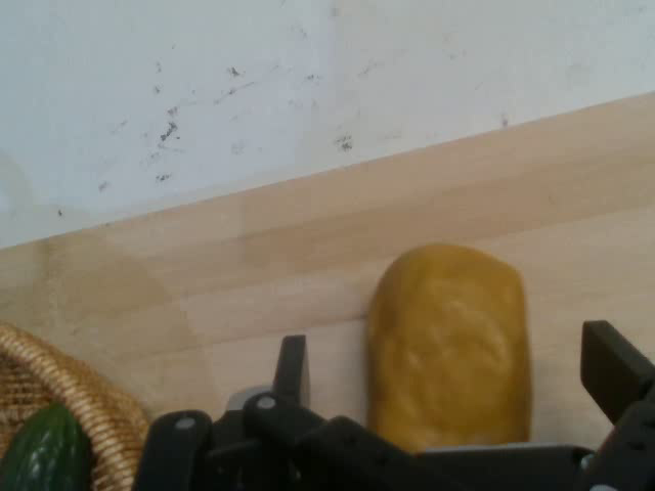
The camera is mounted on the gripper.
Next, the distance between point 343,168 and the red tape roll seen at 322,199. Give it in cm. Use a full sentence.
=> I can't answer that: there isn't a red tape roll in the photo.
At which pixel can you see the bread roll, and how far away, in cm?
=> 450,343, 20.5 centimetres
